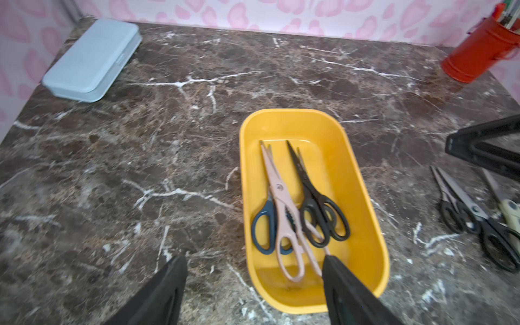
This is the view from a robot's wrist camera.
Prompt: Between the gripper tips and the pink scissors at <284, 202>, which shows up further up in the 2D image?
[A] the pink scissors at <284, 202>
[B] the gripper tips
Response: A

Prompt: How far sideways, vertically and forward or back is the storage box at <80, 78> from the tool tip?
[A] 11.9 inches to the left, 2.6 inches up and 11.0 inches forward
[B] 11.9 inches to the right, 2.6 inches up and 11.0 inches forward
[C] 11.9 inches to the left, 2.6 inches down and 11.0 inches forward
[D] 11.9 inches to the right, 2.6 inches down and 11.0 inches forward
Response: A

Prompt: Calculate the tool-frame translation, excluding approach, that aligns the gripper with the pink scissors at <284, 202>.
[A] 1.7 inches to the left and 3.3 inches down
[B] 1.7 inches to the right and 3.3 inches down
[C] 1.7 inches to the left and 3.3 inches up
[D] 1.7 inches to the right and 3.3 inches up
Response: B

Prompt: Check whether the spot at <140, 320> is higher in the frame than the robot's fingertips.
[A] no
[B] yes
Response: A

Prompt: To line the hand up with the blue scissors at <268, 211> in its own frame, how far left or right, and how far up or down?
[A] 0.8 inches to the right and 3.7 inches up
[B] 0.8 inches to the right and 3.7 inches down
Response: B

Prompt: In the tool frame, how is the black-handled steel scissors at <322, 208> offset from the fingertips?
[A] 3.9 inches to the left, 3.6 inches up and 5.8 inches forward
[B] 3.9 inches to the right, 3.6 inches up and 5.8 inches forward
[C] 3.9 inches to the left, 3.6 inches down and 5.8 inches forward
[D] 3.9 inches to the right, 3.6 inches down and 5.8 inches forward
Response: D

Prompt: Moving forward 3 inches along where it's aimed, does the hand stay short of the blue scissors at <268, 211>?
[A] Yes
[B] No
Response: A

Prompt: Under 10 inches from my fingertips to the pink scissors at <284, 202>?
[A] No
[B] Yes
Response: B

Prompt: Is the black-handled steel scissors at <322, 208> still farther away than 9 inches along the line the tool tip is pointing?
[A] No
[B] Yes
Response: A

